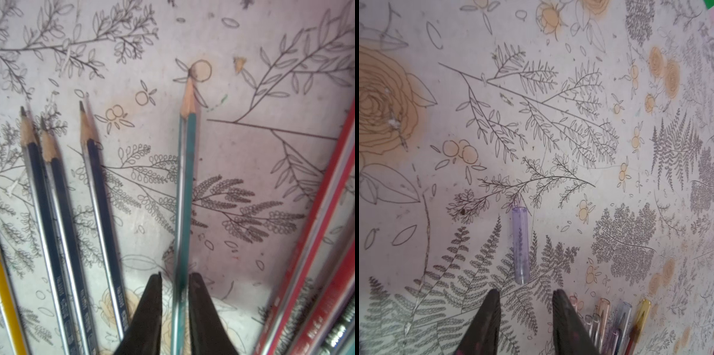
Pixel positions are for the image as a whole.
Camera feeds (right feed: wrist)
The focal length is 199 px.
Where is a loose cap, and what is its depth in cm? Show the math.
Position in the image: (520, 244)
Edges: (518, 206), (522, 285)
Size in pixels = sqrt((522 - 518)^2 + (285 - 206)^2) = 79 px
Real size ≈ 5.3 cm
Depth = focal length * real size / size in pixels = 199 * 5.3 / 79 = 13.4 cm
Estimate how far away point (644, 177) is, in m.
0.218
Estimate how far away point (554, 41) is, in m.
0.134
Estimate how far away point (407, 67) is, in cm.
9.1
